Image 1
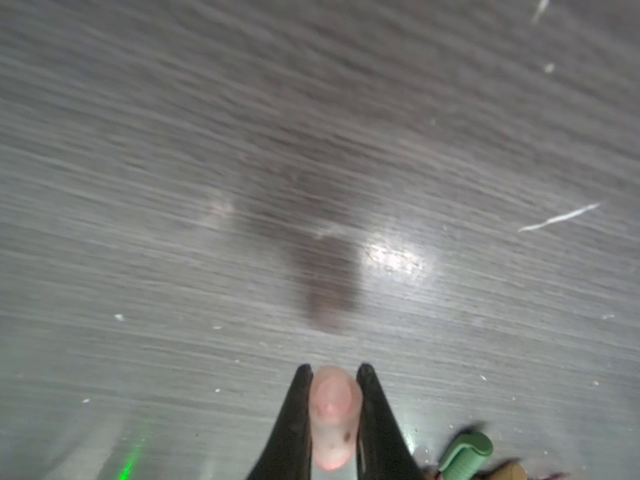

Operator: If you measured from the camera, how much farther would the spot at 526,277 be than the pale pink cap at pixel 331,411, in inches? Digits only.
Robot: 0.9
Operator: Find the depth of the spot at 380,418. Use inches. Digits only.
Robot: 2.6
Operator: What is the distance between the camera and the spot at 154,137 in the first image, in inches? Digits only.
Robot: 2.8
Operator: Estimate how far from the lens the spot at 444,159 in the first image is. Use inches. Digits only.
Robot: 2.9
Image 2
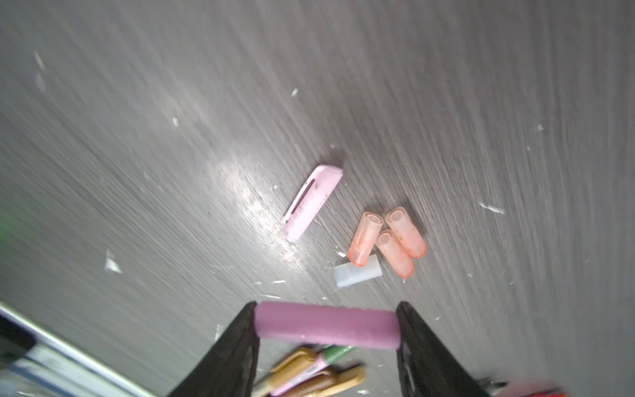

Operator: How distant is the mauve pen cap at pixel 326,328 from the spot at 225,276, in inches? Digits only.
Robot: 5.1
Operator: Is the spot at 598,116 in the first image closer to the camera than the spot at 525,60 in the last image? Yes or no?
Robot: Yes
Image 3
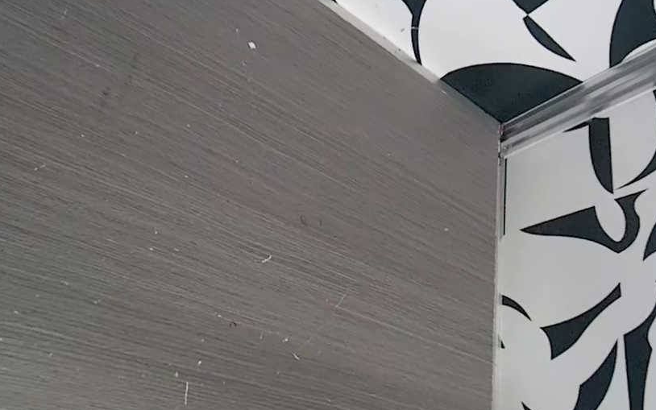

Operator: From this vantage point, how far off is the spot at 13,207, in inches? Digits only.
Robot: 15.4
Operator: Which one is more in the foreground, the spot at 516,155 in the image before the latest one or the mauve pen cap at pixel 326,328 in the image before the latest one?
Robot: mauve pen cap at pixel 326,328 in the image before the latest one
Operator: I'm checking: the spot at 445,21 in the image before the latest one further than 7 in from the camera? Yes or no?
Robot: No
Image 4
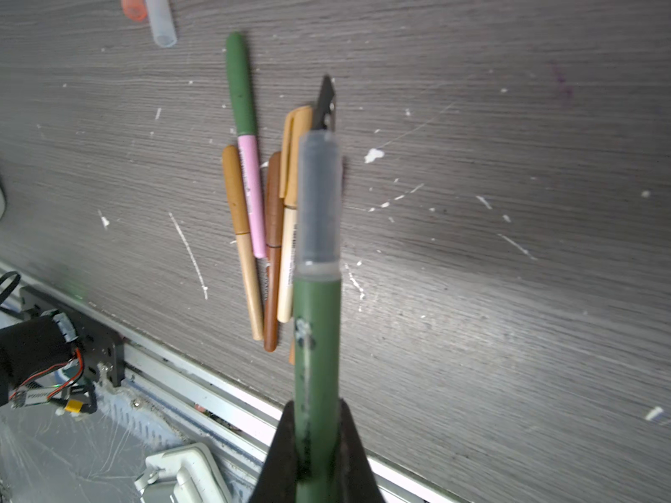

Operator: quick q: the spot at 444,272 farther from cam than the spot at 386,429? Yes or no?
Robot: No
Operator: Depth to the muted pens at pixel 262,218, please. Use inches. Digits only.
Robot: 7.8
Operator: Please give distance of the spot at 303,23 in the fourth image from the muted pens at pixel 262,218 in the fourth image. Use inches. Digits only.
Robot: 4.6
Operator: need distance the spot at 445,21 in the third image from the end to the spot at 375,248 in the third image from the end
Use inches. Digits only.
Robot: 5.6
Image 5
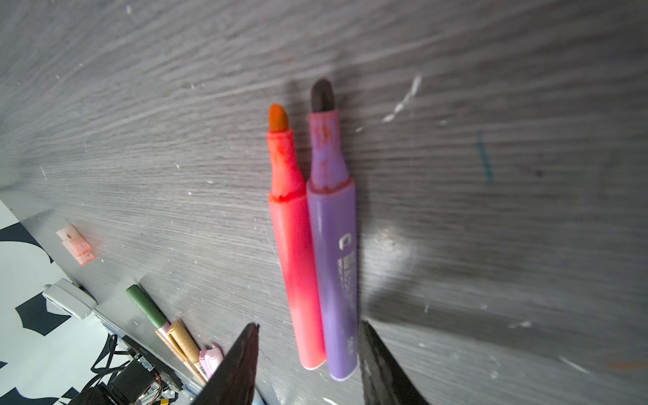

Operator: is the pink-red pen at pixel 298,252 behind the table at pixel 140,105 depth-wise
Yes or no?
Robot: No
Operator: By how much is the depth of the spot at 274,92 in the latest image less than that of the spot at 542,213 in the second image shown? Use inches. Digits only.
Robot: 3.9
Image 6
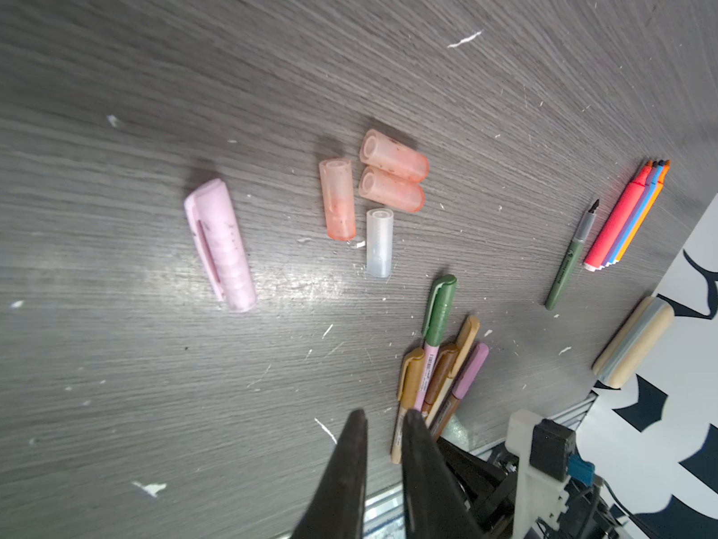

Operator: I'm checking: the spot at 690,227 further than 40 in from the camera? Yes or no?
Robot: No
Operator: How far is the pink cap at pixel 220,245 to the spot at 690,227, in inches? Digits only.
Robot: 30.1
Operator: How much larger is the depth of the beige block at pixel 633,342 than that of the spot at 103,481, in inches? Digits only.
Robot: 13.3
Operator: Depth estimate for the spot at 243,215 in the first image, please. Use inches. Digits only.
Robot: 3.3
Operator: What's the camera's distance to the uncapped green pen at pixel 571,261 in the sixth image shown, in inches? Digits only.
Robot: 11.9
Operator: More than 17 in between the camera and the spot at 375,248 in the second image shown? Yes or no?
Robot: No
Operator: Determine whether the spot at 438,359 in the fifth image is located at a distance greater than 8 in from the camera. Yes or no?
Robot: No
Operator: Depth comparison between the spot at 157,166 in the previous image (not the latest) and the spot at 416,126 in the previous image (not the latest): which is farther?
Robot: spot at 157,166 in the previous image (not the latest)
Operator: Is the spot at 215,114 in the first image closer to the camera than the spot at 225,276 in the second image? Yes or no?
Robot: Yes
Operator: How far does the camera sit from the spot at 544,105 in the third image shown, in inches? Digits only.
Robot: 31.7
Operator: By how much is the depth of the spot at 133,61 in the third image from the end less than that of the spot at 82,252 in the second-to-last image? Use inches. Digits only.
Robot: 2.2
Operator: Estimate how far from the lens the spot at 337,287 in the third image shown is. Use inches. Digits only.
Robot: 21.6
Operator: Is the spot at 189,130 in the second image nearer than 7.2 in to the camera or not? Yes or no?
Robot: Yes
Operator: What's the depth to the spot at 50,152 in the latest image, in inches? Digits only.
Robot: 4.2
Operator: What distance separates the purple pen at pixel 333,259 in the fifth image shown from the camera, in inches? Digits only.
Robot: 2.9
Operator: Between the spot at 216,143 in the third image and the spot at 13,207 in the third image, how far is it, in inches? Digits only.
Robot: 7.2
